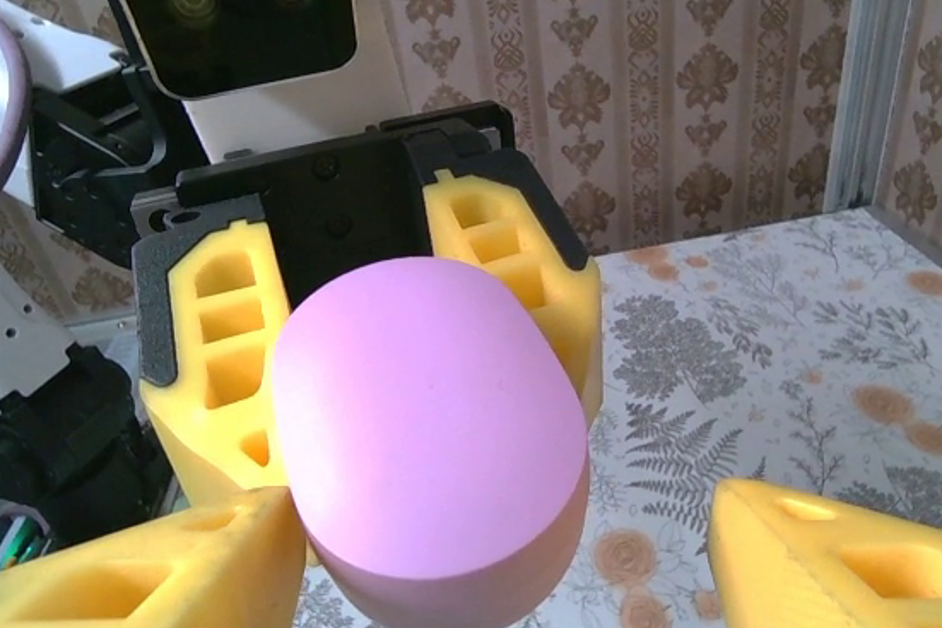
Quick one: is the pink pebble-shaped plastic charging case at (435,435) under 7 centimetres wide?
yes

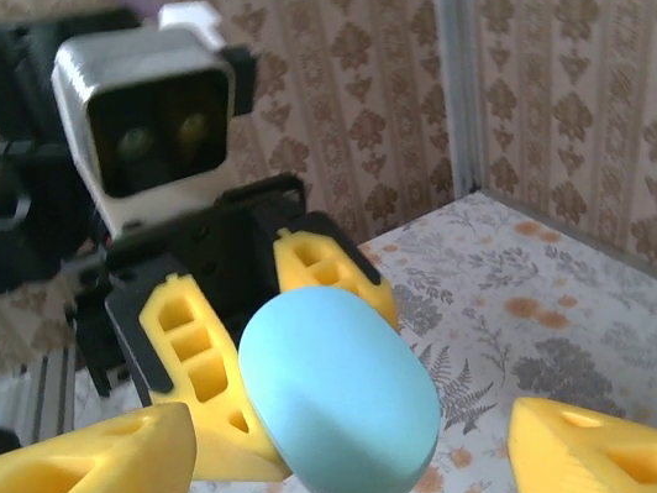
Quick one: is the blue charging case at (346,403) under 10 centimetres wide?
yes

